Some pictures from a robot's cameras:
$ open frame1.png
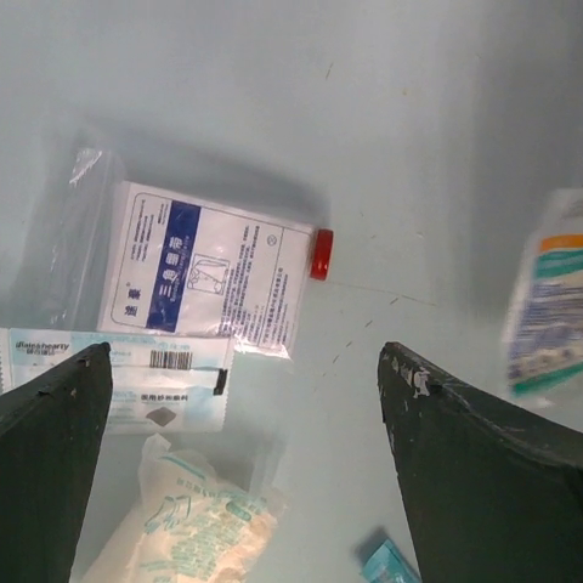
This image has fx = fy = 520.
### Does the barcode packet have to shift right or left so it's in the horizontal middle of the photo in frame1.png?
Right

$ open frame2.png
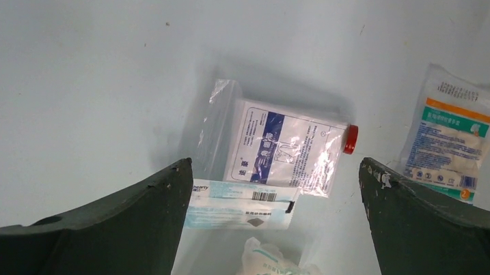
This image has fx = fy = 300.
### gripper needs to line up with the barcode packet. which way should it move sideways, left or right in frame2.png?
Right

